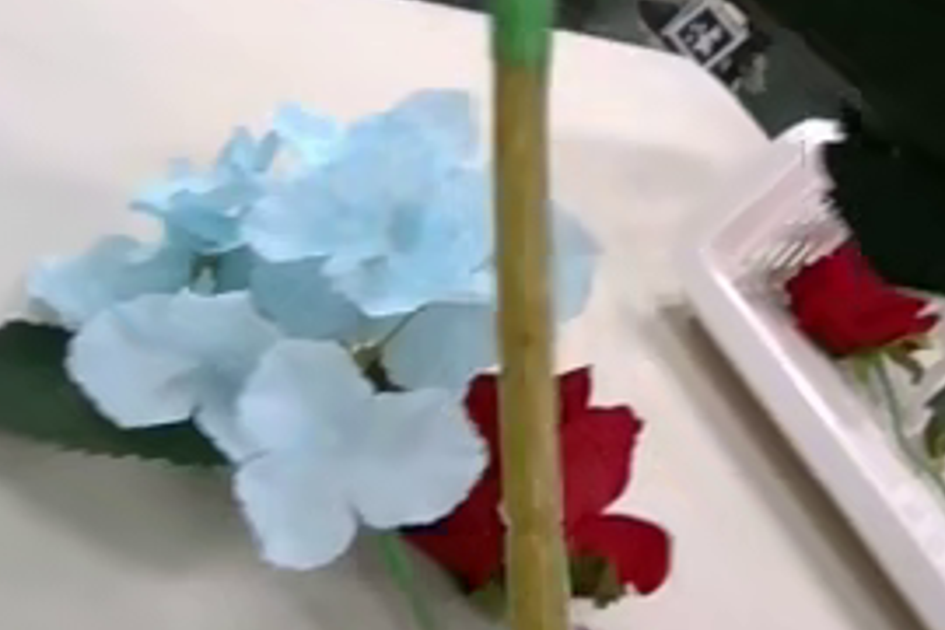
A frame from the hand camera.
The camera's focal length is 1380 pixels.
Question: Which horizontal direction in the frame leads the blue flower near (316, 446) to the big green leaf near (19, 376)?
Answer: left

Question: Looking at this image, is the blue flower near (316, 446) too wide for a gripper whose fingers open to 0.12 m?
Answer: no

